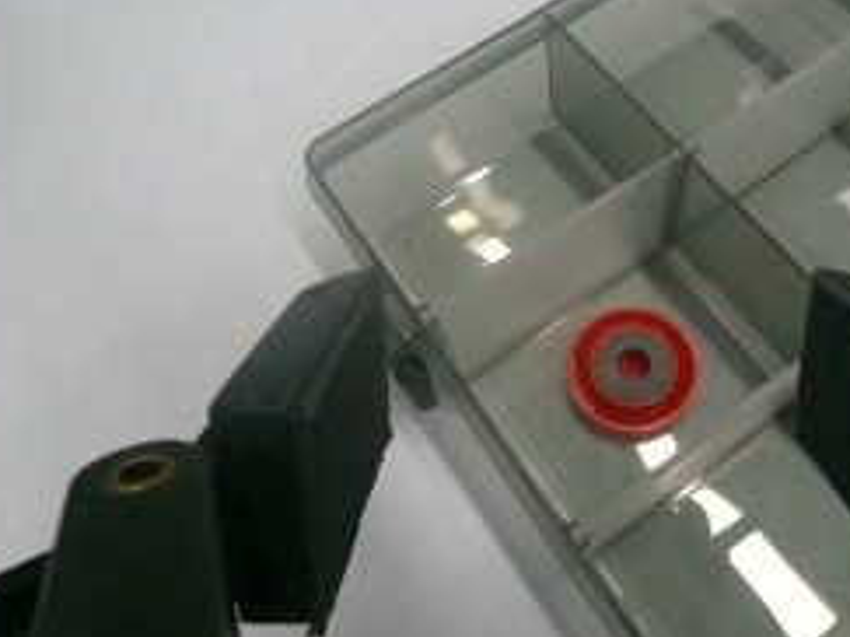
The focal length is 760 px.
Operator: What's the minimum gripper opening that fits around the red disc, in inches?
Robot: 1.1 inches.
